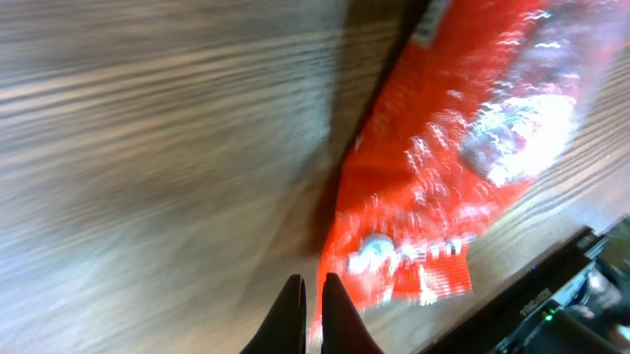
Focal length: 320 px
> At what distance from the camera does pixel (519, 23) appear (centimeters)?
That's 8.3 centimeters.
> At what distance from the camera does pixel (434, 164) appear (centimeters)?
That's 9.8 centimeters.
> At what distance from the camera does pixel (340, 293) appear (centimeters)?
That's 7.9 centimeters.
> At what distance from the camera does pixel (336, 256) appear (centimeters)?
That's 11.0 centimeters.
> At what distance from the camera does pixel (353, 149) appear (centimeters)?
That's 11.3 centimeters.
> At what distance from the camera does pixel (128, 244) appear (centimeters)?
That's 8.9 centimeters.
